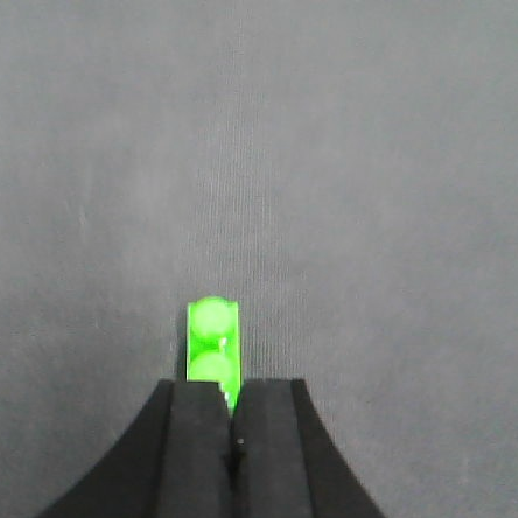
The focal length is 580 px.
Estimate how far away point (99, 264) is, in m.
0.395
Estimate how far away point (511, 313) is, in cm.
38.9
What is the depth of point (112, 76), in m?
0.471
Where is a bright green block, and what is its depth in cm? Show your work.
Location: (212, 315)
Endpoints: (187, 354), (239, 354)
Apparent size = 239 − 187 = 52 px
Real size ≈ 3.1 cm
Distance from the camera = focal length × real size ÷ apparent size = 580 × 3.1 ÷ 52 = 34.6 cm
